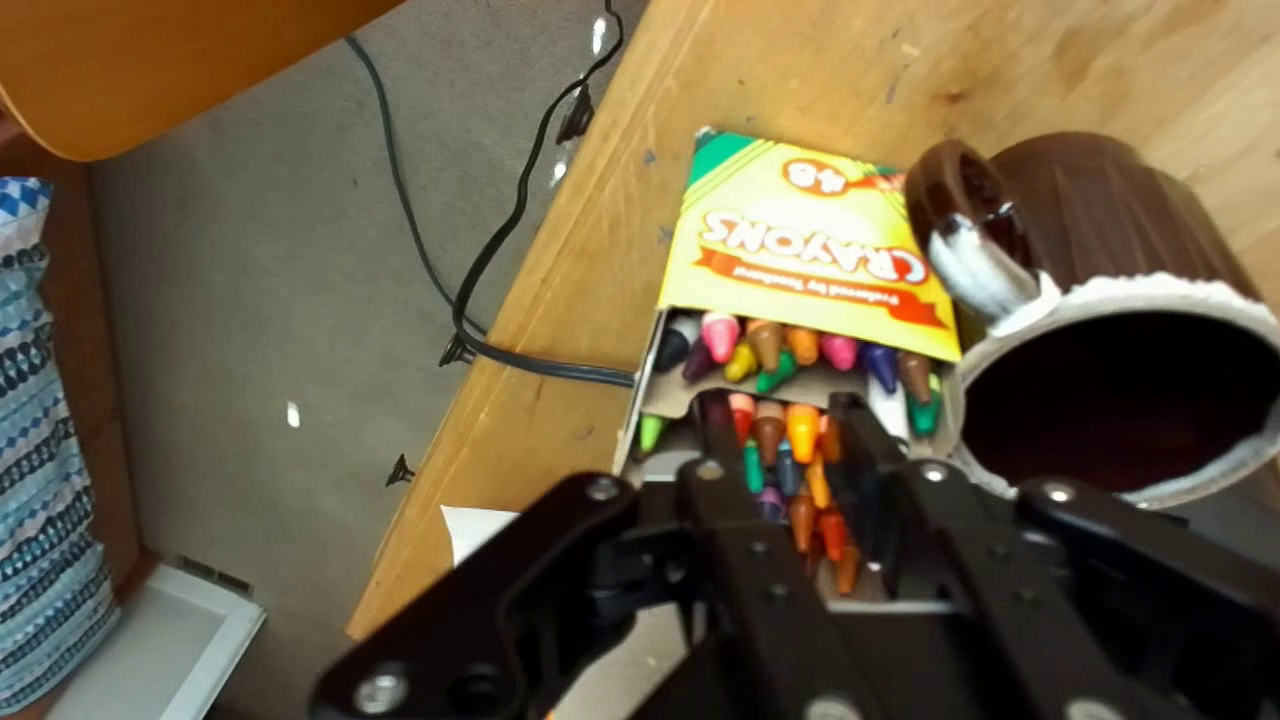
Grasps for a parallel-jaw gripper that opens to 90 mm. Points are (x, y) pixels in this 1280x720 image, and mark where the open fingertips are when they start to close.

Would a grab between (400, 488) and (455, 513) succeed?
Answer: No

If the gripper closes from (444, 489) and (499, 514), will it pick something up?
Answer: Yes

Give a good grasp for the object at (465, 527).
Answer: [[442, 483], [503, 513]]

